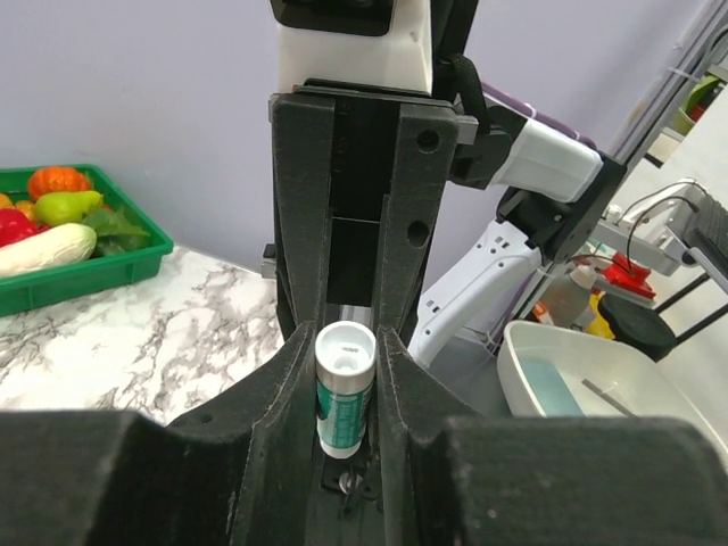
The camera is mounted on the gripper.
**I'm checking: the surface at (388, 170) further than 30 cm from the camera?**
no

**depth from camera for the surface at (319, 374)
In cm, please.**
Around 9.8 cm.

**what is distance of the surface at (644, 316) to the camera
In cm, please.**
Close to 165.9 cm.

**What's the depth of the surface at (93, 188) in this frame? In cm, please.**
Looks like 70.5 cm.

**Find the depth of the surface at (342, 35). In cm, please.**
The depth is 15.9 cm.

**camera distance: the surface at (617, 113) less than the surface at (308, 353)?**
no

